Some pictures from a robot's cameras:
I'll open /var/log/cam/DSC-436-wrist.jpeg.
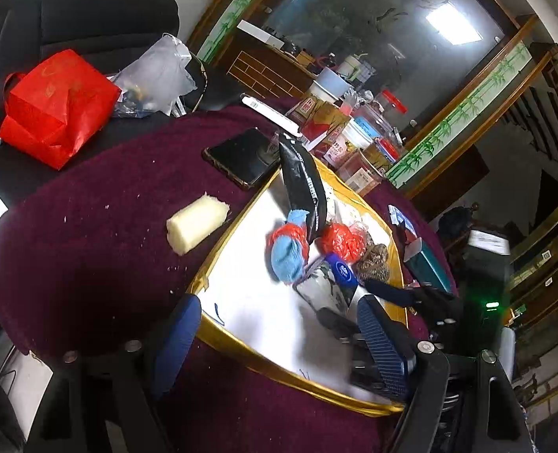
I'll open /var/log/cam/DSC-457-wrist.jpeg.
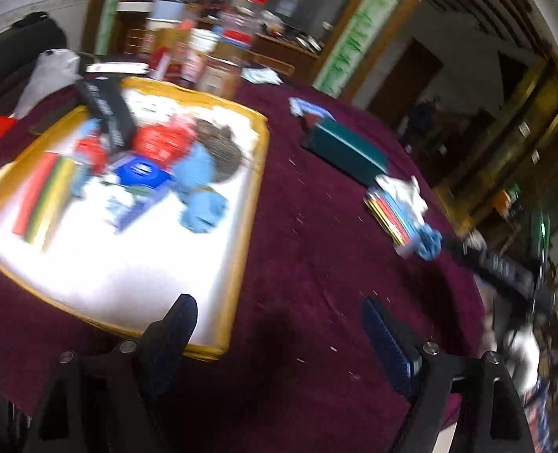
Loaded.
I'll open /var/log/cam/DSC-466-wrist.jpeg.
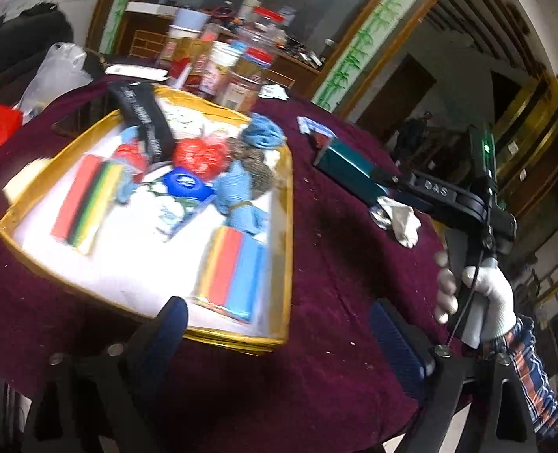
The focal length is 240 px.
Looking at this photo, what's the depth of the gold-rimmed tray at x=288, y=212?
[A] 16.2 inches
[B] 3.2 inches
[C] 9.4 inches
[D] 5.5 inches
C
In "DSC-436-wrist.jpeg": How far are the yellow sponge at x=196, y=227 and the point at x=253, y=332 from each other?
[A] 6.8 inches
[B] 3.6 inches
B
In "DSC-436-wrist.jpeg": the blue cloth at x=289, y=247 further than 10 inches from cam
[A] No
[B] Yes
A
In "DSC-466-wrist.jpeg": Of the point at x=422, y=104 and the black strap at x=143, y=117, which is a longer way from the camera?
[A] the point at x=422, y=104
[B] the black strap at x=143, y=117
A
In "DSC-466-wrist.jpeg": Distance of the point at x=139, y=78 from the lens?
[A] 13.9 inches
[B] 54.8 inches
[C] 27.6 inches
A
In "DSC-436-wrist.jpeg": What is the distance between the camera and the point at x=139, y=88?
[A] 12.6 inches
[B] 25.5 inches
B
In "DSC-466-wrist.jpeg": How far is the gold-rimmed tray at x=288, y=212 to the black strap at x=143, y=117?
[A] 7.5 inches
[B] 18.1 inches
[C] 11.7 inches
A
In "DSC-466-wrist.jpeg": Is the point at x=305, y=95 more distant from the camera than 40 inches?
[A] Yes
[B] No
A
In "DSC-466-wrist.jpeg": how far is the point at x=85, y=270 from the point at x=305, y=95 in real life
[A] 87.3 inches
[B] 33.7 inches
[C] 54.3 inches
C
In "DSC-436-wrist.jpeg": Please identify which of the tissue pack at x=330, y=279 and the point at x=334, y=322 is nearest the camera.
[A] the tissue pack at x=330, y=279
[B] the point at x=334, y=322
B
